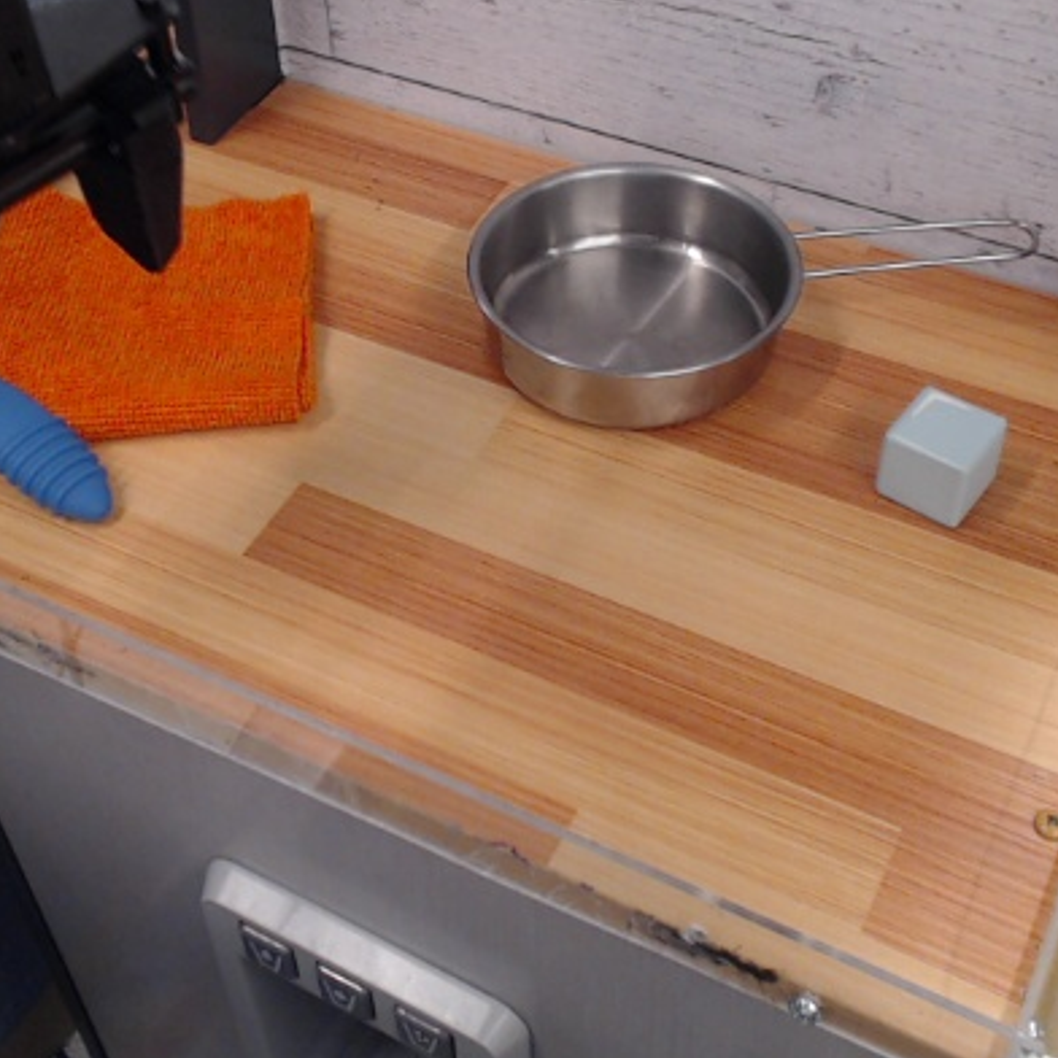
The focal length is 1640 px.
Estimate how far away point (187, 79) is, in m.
0.39
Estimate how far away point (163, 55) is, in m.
0.38
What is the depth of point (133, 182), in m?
0.38
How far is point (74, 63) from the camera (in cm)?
35.5
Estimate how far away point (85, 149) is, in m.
0.38
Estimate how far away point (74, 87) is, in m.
0.35
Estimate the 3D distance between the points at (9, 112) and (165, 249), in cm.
6.8
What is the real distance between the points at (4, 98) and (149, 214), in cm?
5.7
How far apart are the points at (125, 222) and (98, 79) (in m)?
0.04
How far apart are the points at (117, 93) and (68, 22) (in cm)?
1.8
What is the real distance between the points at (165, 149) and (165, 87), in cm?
1.5
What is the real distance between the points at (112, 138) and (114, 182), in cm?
2.3
